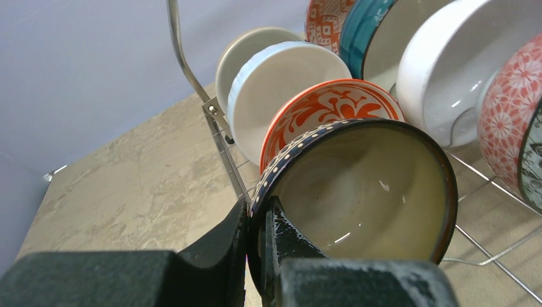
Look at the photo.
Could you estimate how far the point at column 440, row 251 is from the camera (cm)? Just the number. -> 14.7
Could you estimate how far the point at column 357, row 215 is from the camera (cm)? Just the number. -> 17.5
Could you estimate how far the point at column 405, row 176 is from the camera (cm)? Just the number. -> 15.5
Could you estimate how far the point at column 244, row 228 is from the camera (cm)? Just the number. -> 10.7
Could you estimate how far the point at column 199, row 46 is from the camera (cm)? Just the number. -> 54.1
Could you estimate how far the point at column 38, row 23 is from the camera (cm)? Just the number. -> 44.8
